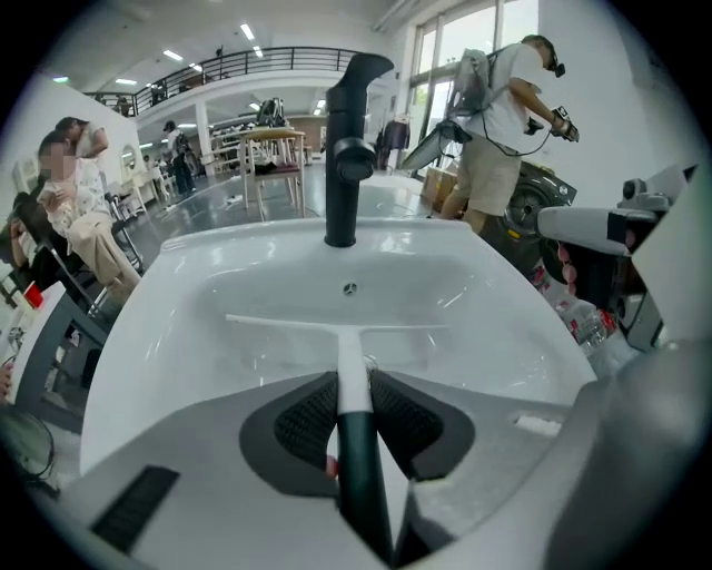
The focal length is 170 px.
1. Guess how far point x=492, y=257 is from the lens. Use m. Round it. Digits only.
0.26
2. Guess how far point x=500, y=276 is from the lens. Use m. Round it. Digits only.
0.23
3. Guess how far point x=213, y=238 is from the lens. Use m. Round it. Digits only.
0.21
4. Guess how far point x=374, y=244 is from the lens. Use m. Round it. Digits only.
0.24
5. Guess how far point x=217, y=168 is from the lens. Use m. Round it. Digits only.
3.43
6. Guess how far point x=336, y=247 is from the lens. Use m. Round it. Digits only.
0.22
